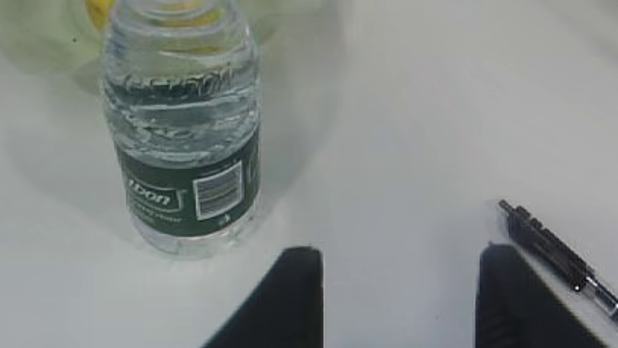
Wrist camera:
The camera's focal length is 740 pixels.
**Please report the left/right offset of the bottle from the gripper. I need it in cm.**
Left: 7.5 cm

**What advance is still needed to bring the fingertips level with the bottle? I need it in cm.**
Approximately 14.4 cm

